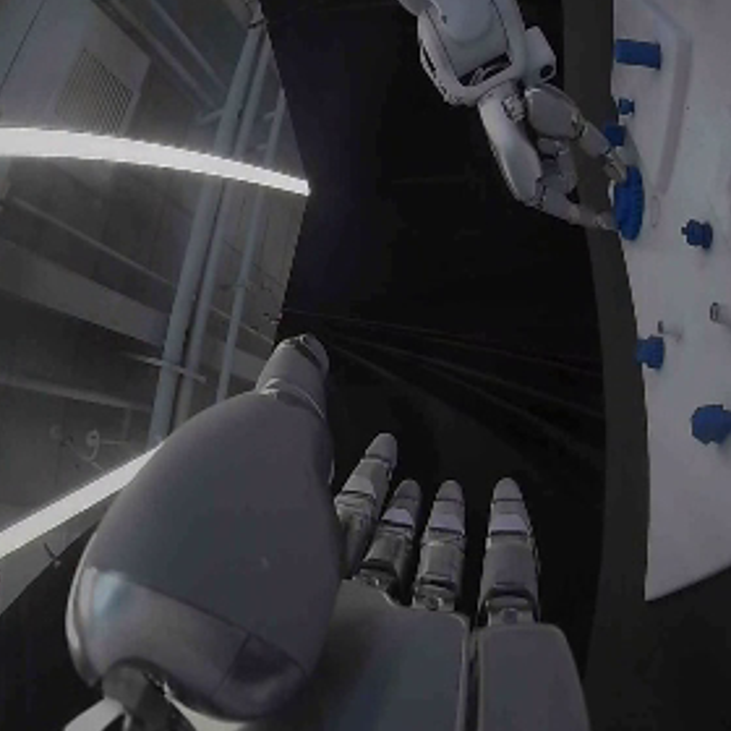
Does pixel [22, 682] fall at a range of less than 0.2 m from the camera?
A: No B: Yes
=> A: No
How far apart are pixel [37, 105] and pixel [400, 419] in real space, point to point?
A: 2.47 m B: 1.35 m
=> A: 2.47 m
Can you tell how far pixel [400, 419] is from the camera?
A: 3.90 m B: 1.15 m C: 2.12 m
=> B: 1.15 m
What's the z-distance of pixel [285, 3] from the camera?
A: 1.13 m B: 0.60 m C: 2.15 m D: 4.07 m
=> A: 1.13 m
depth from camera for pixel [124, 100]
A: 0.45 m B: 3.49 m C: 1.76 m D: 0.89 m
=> C: 1.76 m
